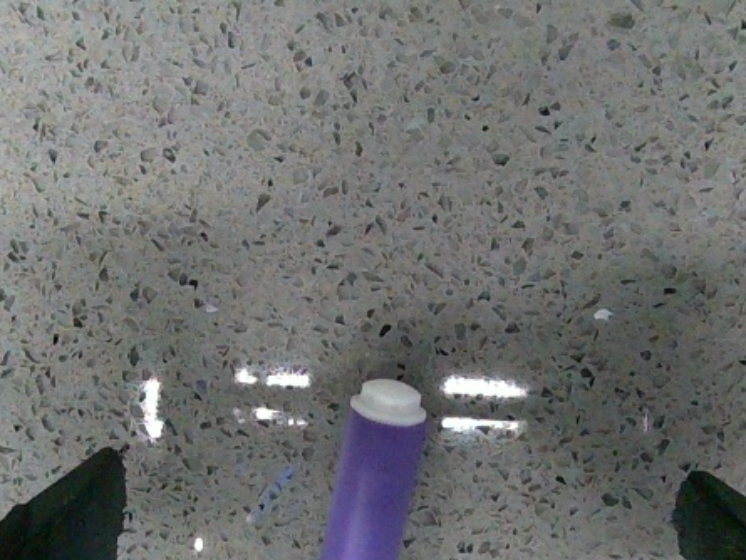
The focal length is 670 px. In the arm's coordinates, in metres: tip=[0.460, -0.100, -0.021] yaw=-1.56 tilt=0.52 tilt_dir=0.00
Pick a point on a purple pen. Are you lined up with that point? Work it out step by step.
Purple pen: pixel (362, 557)
Going straight down, the gripper lands at: (382, 447)
Error right in the image ≈ -0.002 m
Error up in the image ≈ -0.021 m
Image right, in the arm's axes = (cos(yaw), sin(yaw)) = (cos(-1.56), sin(-1.56)) = (0.011, -1.000)
Image up, in the arm's axes = (-sin(yaw), cos(yaw)) = (1.000, 0.011)
Move = error right × image right + error up × image up = -0.002 × (0.011, -1.000) + (-0.021) × (1.000, 0.011) = (-0.021, 0.002) m
Target = tip + move = (0.460, -0.100) + (-0.021, 0.002) = (0.439, -0.098) m
Length of the move = √((-0.021)² + 0.002²) = 0.021 m
Lined up (within 0.02 m)? 0.021 ≥ 0.02, so no
